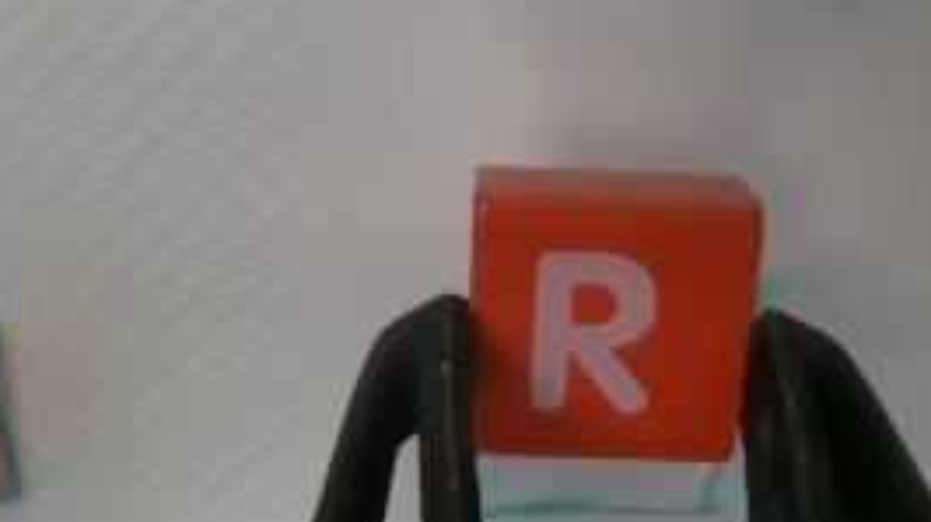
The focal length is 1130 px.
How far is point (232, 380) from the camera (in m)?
0.169
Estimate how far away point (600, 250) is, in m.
0.113
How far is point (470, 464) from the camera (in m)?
0.102
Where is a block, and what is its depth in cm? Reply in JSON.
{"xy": [614, 253], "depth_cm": 11.3}
